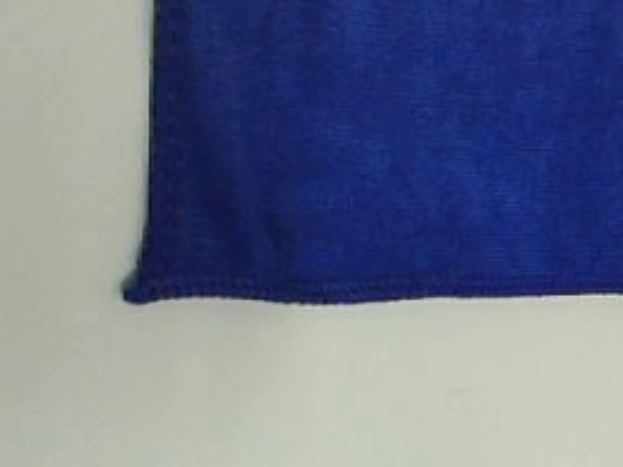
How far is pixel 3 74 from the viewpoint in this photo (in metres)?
0.19

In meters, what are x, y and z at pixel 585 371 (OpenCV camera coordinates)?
(0.070, 0.036, 0.286)

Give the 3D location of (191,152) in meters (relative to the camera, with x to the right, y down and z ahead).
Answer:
(-0.022, -0.015, 0.208)

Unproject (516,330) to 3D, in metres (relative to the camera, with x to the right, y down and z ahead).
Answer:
(0.049, 0.023, 0.268)

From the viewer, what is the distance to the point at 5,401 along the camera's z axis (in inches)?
7.75

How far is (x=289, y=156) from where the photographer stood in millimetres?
221

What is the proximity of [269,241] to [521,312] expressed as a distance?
0.254 ft

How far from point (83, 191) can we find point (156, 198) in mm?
13

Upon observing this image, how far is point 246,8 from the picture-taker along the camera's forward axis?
0.21 metres

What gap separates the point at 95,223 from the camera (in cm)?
20.2

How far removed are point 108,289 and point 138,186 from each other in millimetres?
19

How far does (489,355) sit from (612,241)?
0.05 m

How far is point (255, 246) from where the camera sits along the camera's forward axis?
219mm

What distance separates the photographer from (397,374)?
248mm

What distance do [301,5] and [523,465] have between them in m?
0.13

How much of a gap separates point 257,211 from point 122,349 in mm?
36

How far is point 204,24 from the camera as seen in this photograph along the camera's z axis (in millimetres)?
206

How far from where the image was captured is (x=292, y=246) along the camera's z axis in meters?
0.22
